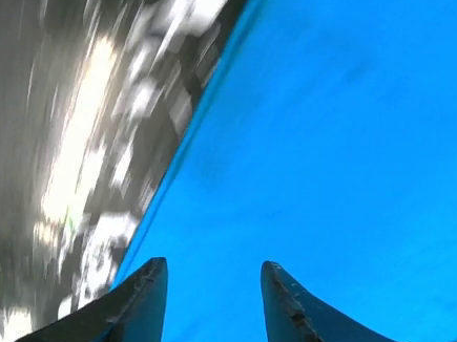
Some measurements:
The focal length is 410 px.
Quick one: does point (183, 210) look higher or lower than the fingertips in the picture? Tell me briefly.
In the picture, point (183, 210) appears higher than the fingertips.
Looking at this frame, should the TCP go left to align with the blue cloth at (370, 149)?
nope
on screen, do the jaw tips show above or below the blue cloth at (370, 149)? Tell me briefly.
In the frame, the jaw tips are below the blue cloth at (370, 149).
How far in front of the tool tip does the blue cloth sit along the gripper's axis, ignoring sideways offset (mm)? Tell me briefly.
97 mm in the pointing direction.
